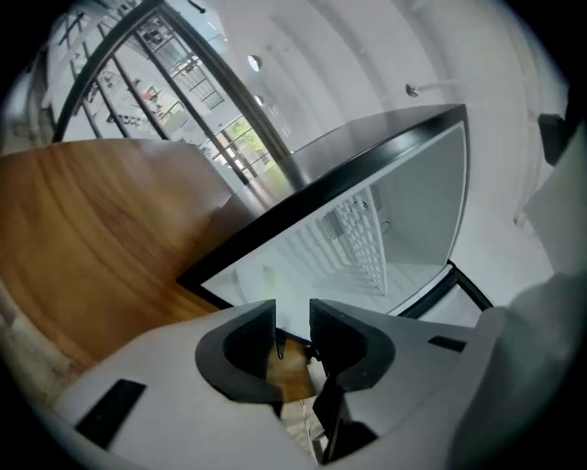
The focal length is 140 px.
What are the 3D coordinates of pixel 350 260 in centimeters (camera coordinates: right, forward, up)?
(20.3, 47.8, -9.5)

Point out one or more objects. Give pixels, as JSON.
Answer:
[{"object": "brown wooden panel", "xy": [91, 238]}]

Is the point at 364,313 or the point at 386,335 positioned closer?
the point at 386,335

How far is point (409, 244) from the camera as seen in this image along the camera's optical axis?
0.403 m

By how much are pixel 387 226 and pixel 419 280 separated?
0.210 metres

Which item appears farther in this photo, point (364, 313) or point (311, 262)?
point (311, 262)

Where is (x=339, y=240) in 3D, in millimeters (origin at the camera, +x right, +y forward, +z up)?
(141, 422, -21)

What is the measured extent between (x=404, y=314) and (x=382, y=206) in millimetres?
338

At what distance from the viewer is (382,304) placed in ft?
1.110

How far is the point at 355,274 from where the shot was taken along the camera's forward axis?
17.32 inches

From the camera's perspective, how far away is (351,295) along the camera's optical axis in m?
0.402

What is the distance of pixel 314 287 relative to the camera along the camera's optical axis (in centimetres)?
48.5

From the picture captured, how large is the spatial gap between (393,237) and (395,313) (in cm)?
26.7

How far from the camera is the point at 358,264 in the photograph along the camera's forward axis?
18.11 inches

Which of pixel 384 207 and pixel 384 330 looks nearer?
pixel 384 330

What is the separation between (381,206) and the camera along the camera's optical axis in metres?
0.398

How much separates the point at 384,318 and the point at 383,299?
1.270ft

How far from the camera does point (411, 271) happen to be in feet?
1.149
